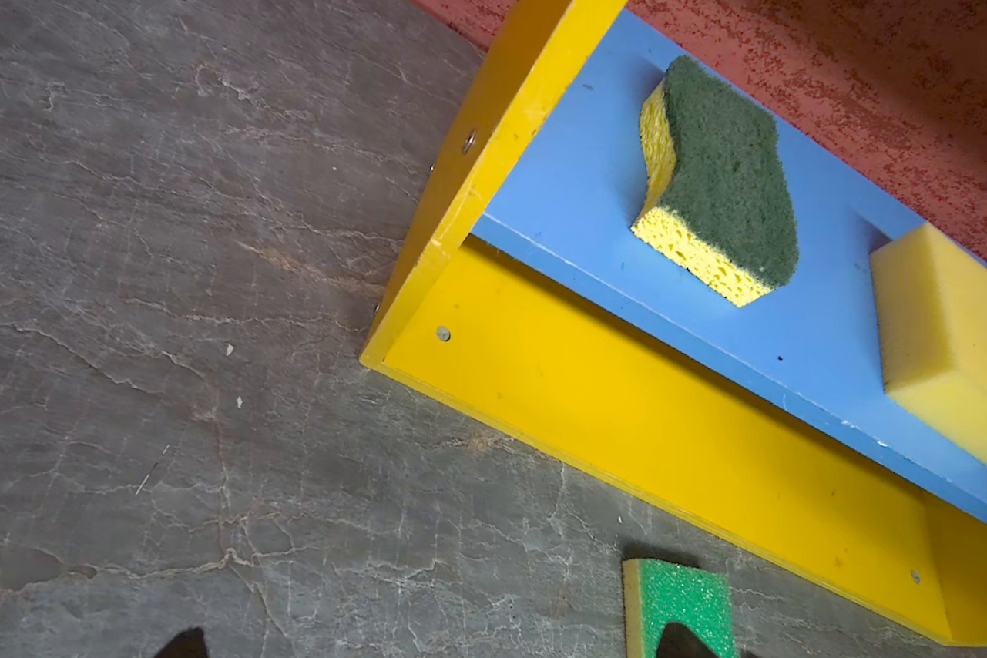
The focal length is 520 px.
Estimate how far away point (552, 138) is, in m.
0.234
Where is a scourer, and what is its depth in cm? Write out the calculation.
Location: (730, 172)
Edges: (639, 129), (798, 241)
Span in pixels = sqrt((798 - 639)**2 + (241 - 129)**2) = 194 px
Physical span ~ 8.7 cm
Depth = focal length * physical span / span in pixels = 520 * 8.7 / 194 = 23.3 cm
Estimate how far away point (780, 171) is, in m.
0.252
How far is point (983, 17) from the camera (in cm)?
38.4
